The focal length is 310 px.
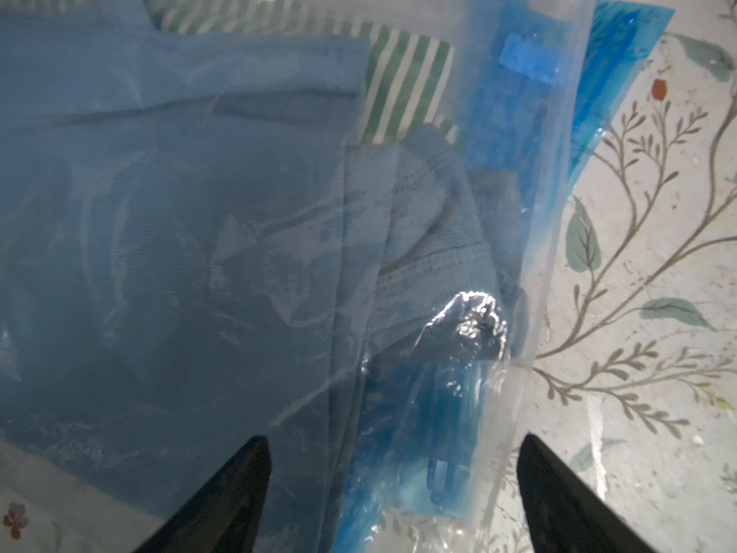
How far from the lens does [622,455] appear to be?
11.9cm

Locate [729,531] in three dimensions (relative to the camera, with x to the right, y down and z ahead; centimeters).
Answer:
(13.8, 9.1, 10.8)

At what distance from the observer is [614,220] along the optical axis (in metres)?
0.129

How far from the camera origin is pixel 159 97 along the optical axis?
0.132 metres

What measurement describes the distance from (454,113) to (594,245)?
8.3 cm

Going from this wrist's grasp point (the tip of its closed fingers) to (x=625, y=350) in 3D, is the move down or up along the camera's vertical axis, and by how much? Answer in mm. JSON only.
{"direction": "up", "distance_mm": 21}

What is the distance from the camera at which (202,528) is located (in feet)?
0.218

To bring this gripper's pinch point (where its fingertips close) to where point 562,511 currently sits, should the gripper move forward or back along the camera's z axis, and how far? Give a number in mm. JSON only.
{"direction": "back", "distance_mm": 27}

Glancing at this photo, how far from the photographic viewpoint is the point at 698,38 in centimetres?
12.9

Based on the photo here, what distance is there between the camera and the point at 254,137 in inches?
4.95

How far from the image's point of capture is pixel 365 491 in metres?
0.126

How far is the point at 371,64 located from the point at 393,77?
0.011m

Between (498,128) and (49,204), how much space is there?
7.45 inches

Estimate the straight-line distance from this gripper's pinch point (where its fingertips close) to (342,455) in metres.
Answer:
0.035

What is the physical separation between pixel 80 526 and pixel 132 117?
0.196 m

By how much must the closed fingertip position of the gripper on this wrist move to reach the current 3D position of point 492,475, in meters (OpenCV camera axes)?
(0.046, 0.030, 0.035)

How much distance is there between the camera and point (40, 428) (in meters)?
0.140

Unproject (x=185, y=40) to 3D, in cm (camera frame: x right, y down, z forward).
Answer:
(-7.5, -9.1, 13.3)

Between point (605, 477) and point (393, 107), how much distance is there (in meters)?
0.167

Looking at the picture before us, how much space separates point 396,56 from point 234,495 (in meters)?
0.153

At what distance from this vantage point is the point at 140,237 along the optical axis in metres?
0.130

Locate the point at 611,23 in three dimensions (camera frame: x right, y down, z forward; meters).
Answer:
(0.114, -0.111, 0.136)
